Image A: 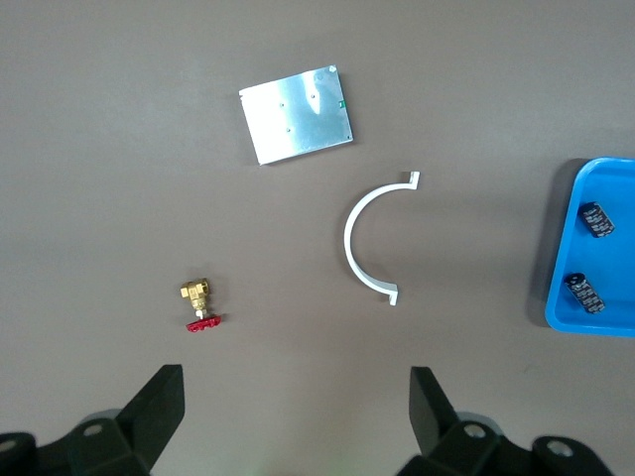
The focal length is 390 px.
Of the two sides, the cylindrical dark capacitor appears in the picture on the right.
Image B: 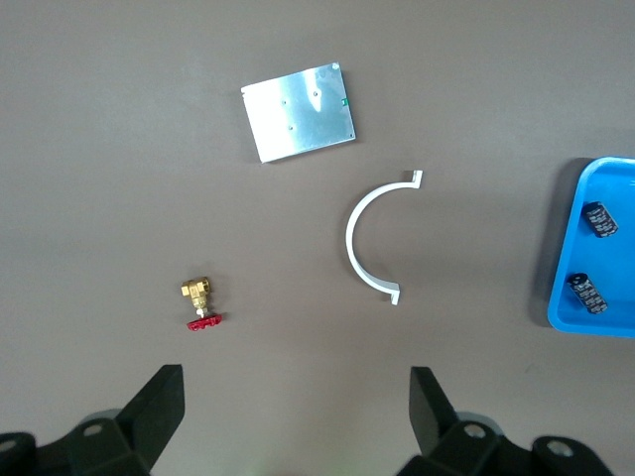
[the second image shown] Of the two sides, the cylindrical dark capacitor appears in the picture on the right.
